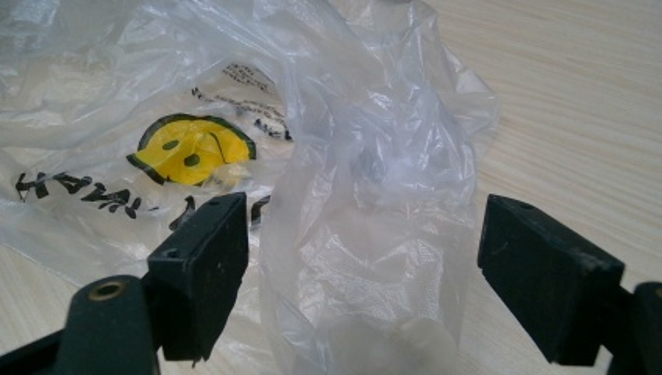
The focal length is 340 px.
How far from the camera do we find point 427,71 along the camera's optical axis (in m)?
0.229

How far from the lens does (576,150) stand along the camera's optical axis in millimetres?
232

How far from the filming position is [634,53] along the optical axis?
288 millimetres

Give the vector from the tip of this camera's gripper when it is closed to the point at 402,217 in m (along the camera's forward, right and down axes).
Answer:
(0.070, 0.030, 0.010)

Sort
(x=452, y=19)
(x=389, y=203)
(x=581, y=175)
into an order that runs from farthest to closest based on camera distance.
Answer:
1. (x=452, y=19)
2. (x=581, y=175)
3. (x=389, y=203)

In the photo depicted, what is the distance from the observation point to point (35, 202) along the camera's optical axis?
24.5 cm

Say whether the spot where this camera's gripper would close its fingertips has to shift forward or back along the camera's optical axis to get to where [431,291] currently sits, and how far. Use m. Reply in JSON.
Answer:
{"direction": "forward", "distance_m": 0.038}

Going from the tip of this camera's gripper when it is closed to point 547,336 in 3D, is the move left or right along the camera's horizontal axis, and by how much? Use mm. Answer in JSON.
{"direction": "right", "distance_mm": 37}

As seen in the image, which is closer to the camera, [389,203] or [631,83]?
[389,203]

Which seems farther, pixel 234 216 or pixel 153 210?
pixel 153 210

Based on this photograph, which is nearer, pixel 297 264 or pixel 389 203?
pixel 297 264

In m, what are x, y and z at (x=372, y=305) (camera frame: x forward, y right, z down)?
(0.150, 0.019, 0.052)

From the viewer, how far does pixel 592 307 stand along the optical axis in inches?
2.51

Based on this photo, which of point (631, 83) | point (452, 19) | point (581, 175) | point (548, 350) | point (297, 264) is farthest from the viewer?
point (452, 19)

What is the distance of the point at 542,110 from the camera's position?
0.846 feet

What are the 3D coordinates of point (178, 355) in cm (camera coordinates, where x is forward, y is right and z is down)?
(6.9, -3.1, 3.5)

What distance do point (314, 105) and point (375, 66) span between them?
4.9 centimetres

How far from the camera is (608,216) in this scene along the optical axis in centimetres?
20.1

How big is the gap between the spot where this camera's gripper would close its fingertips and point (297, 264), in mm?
69

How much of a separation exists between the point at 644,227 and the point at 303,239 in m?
0.197

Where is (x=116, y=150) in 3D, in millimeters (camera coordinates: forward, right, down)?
(264, -168, -29)

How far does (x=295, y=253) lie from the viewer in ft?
0.558

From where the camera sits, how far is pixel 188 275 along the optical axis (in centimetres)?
6.4

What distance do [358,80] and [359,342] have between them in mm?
156

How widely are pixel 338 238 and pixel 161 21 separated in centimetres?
19.1

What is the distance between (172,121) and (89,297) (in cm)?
22.8

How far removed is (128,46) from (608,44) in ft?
1.290
